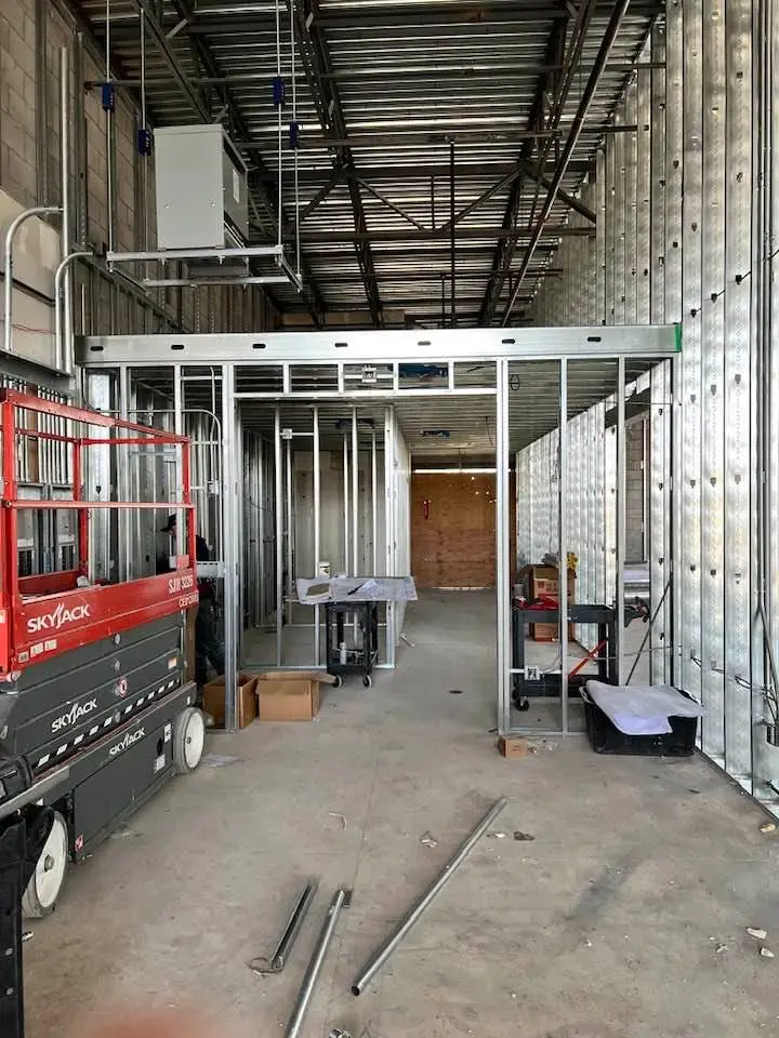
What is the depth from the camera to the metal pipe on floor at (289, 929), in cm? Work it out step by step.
Opposite edges: (318, 882), (253, 971)
True size across the line of sight ≈ 45.4 cm
Apparent size = √((318 - 253)² + (971 - 882)²) = 110 px
Focal length ≈ 650 px
Distance from the camera = focal length · true size / apparent size = 650 · 45.4 / 110 = 268.3 cm
